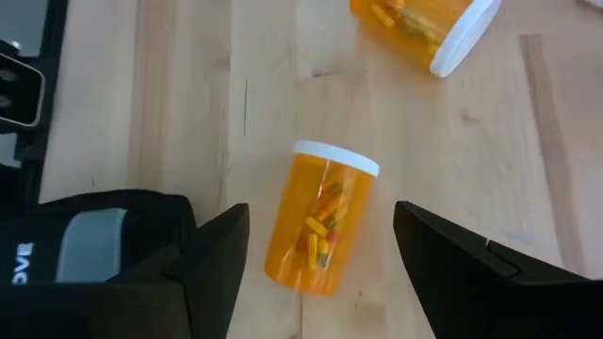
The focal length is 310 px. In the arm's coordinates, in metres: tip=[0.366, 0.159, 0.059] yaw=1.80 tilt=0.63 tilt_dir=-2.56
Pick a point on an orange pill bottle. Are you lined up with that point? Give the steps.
Orange pill bottle: at (317, 221)
Spot straight below the gripper: (343, 225)
Gap right in the picture ≈ -0.012 m
Gap up in the picture ≈ 0.002 m
Picture right, in the arm's axes = (cos(yaw), sin(yaw)) = (cos(1.80), sin(1.80)) = (-0.227, 0.974)
Picture up, in the arm's axes = (-sin(yaw), cos(yaw)) = (-0.974, -0.227)
Move = gap right × picture right + gap up × picture up = -0.012 × (-0.227, 0.974) + 0.002 × (-0.974, -0.227) = (0.001, -0.012) m
New position = tip + move = (0.366, 0.159) + (0.001, -0.012) = (0.367, 0.147) m
Length of the move = √(0.001² + (-0.012)²) = 0.012 m
Lined up (within 0.02 m)? 0.012 < 0.02, so yes
